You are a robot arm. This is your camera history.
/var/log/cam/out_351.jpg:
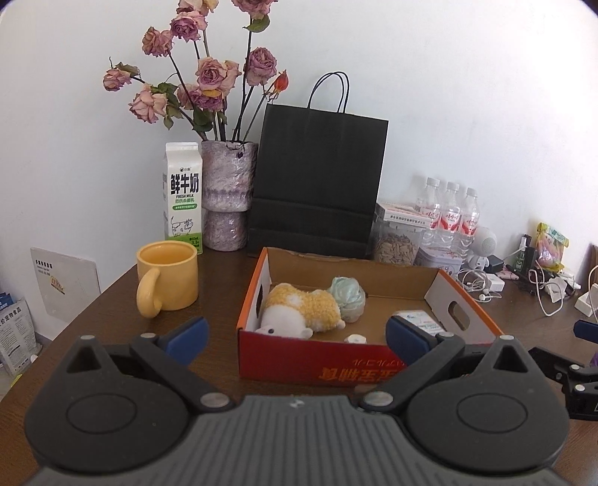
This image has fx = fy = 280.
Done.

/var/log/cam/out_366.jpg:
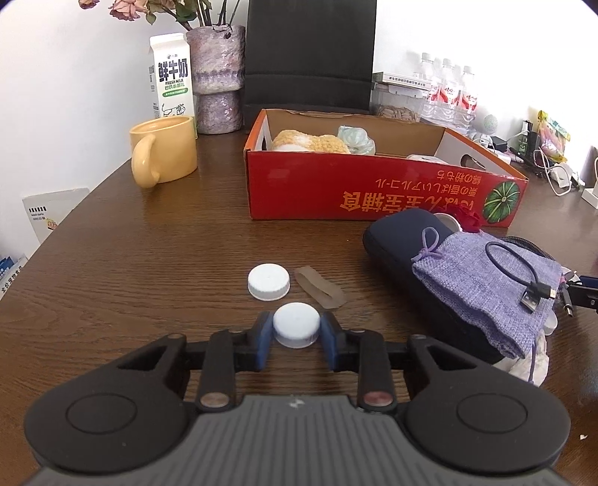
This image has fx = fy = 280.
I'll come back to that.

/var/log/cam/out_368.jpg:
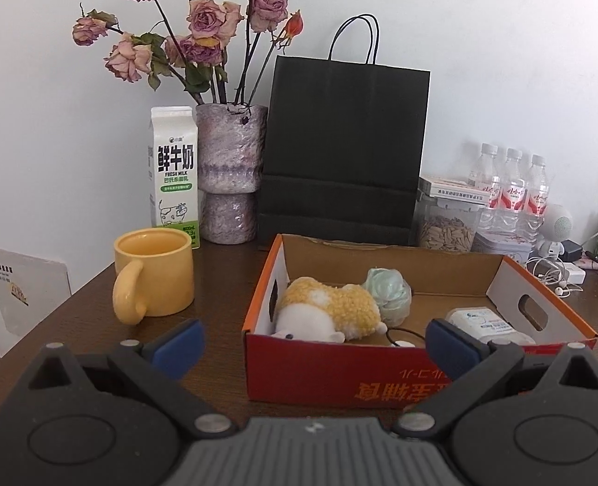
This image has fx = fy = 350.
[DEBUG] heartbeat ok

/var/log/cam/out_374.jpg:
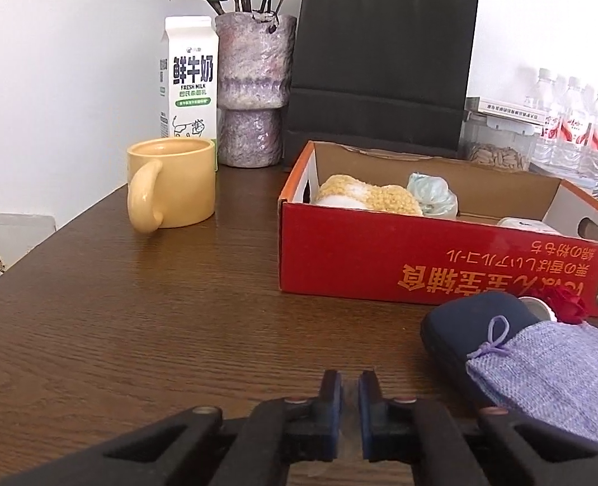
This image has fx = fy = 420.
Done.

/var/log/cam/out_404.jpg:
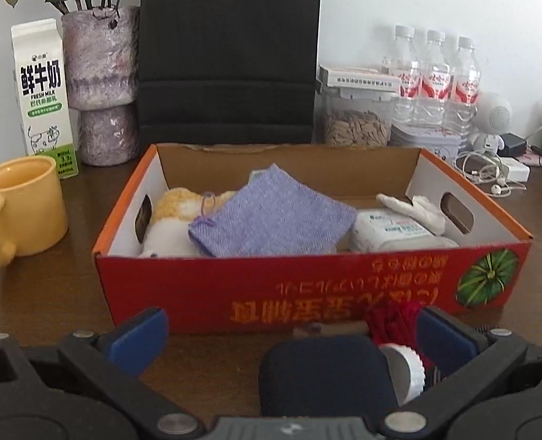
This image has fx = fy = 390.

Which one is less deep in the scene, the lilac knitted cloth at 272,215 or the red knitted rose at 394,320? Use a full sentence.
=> Between the lilac knitted cloth at 272,215 and the red knitted rose at 394,320, the one that comes first in depth is the red knitted rose.
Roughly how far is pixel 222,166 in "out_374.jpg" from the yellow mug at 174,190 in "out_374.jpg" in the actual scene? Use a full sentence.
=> In the real scene, pixel 222,166 in "out_374.jpg" and the yellow mug at 174,190 in "out_374.jpg" are separated by 10.3 inches, point to point.
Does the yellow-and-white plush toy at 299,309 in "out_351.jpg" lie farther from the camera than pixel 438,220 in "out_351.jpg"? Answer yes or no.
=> No
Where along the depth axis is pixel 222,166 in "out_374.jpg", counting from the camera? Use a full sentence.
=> From where the picture was taken, pixel 222,166 in "out_374.jpg" is about 25.6 inches away.
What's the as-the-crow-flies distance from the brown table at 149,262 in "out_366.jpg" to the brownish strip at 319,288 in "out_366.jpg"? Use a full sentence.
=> In the real scene, the brown table at 149,262 in "out_366.jpg" and the brownish strip at 319,288 in "out_366.jpg" are separated by 5.7 inches, point to point.
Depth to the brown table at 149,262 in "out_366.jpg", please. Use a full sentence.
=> The brown table at 149,262 in "out_366.jpg" sits 8.6 inches from the camera.
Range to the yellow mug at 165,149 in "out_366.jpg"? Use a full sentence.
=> From the lens, the yellow mug at 165,149 in "out_366.jpg" is about 12.5 inches away.
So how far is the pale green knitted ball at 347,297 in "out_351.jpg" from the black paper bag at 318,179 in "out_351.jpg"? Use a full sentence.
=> Between the pale green knitted ball at 347,297 in "out_351.jpg" and the black paper bag at 318,179 in "out_351.jpg", the distance is 10.6 inches.
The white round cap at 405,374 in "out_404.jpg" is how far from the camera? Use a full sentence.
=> Seen from the camera, the white round cap at 405,374 in "out_404.jpg" lies at a depth of 7.9 inches.
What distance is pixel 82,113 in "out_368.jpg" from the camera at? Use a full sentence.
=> Seen from the camera, pixel 82,113 in "out_368.jpg" lies at a depth of 25.7 inches.
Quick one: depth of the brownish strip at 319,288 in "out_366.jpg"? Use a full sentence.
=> The estimated depth of the brownish strip at 319,288 in "out_366.jpg" from the camera is 7.8 inches.
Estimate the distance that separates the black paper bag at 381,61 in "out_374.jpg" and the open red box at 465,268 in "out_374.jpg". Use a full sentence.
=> The direct distance between the black paper bag at 381,61 in "out_374.jpg" and the open red box at 465,268 in "out_374.jpg" works out to 15.3 inches.
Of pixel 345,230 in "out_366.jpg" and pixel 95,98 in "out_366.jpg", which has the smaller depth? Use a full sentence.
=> Weighing pixel 345,230 in "out_366.jpg" against pixel 95,98 in "out_366.jpg" for camera distance, the nearer is pixel 345,230 in "out_366.jpg".
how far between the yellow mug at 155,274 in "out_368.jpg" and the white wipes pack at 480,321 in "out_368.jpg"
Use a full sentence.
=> The Euclidean distance from the yellow mug at 155,274 in "out_368.jpg" to the white wipes pack at 480,321 in "out_368.jpg" measures 13.6 inches.
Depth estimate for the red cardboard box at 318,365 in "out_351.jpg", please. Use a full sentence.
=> From the lens, the red cardboard box at 318,365 in "out_351.jpg" is about 10.6 inches away.
